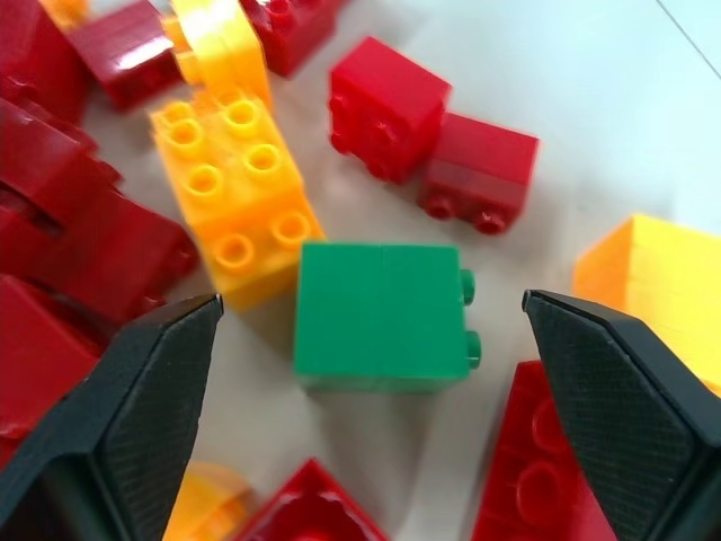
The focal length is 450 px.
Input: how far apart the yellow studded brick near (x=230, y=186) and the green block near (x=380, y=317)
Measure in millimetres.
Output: 51 mm.
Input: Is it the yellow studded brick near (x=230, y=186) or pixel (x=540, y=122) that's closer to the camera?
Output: The yellow studded brick near (x=230, y=186).
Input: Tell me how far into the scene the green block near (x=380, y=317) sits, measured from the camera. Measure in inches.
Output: 4.0 in.
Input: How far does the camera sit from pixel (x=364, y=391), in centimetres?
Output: 11.6 cm.
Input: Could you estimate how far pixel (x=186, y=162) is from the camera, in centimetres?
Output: 11.5 cm.
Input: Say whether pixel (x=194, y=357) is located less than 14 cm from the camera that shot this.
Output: Yes.
